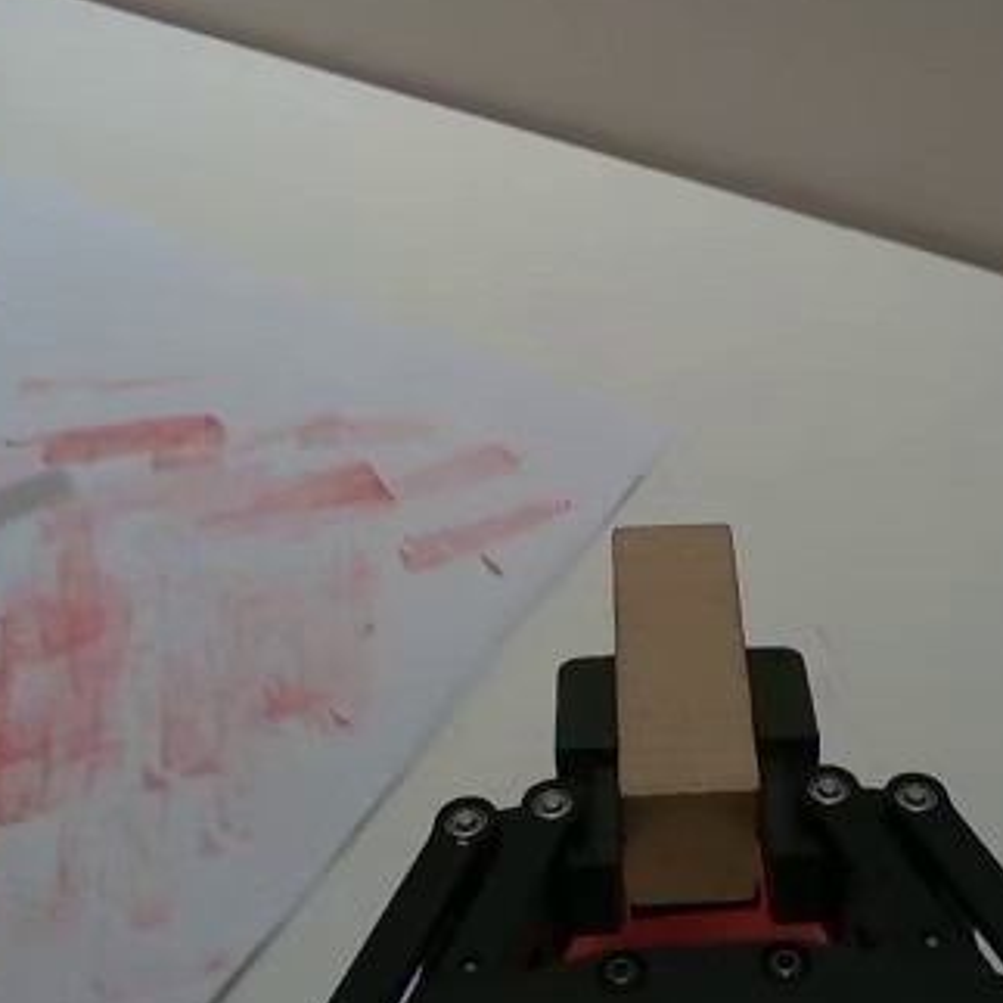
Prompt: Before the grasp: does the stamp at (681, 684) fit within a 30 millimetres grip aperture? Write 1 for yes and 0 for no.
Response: 1

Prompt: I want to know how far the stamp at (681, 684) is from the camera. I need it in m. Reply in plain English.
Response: The stamp at (681, 684) has a depth from the camera of 0.156 metres.

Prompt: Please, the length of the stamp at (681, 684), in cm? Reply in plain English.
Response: A ruler laid along the stamp at (681, 684) would read about 4.9 centimetres.

